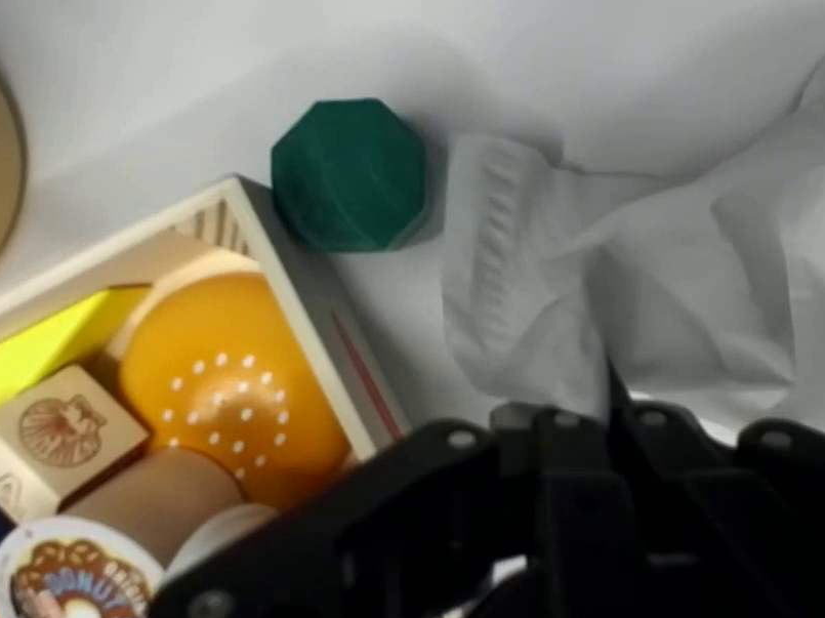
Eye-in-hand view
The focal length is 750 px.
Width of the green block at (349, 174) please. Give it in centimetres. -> About 3.8 cm.
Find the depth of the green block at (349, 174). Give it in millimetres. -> About 173 mm.
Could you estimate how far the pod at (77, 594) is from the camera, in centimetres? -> About 16.4 cm.
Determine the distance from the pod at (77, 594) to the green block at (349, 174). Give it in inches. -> About 4.4 in.
